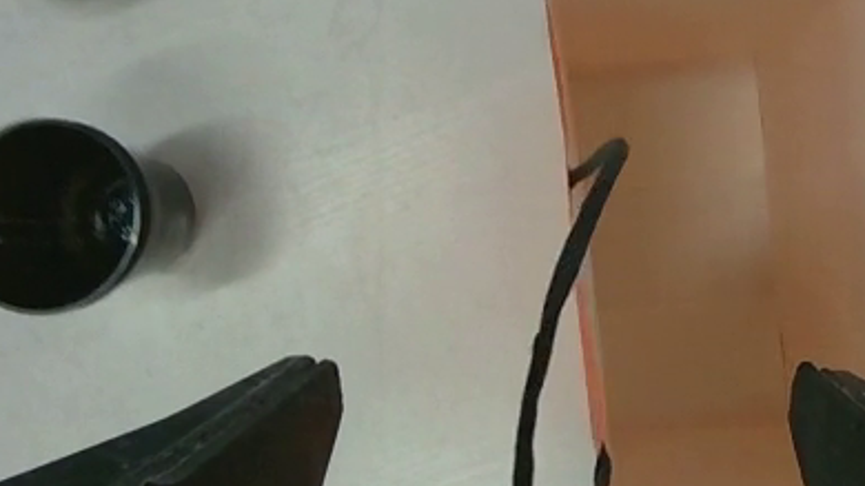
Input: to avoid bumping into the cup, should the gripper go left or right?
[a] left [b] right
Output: b
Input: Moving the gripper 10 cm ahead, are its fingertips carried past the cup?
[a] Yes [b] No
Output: b
